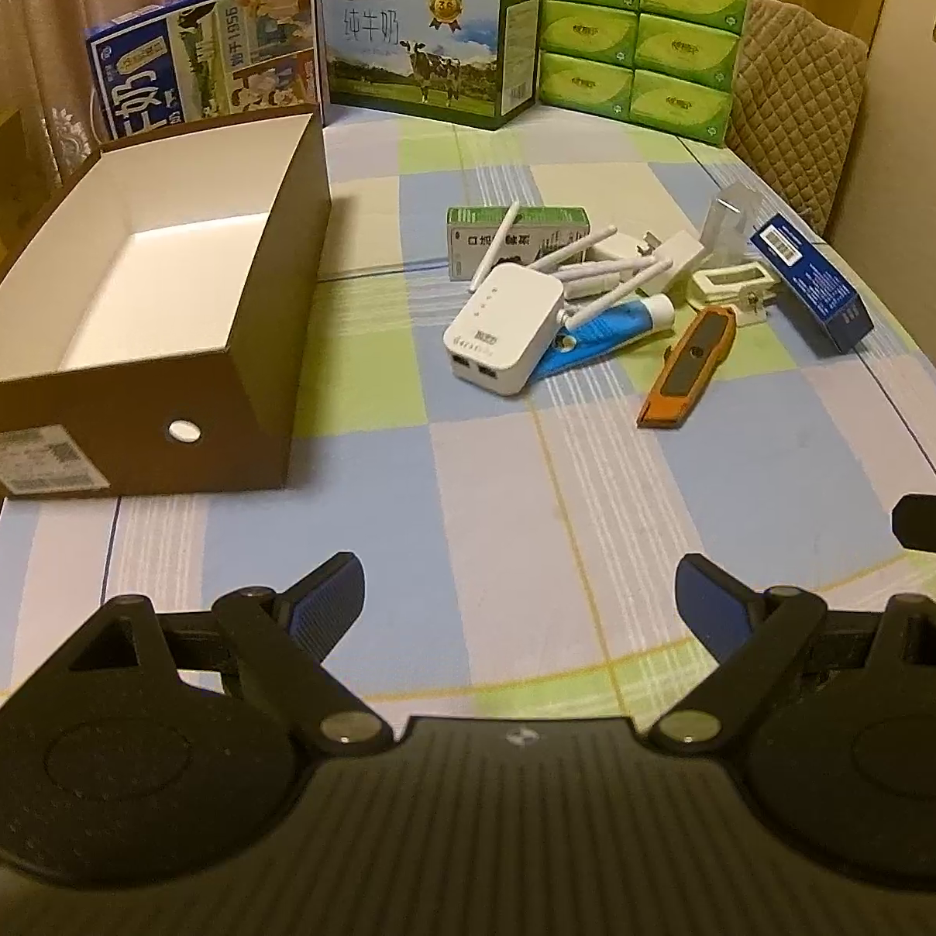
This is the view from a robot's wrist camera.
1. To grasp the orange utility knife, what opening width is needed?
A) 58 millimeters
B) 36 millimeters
B
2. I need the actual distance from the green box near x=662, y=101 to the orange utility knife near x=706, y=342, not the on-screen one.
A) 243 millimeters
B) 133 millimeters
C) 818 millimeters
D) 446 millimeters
D
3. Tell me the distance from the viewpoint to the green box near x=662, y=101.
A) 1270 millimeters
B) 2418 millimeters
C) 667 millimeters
C
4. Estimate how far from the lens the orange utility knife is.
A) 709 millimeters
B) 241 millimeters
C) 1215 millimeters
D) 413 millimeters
D
